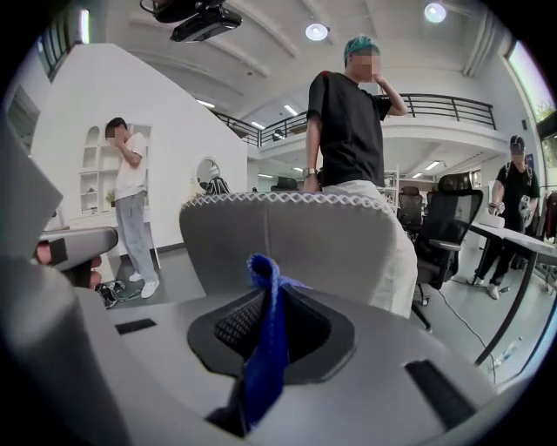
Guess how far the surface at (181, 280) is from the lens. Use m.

1.135m.

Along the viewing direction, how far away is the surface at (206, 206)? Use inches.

6.1in.

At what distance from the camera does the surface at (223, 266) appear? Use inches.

7.5in.

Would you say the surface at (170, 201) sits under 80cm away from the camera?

No.

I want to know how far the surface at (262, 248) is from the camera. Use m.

0.157m.

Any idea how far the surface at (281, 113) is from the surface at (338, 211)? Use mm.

8255mm.

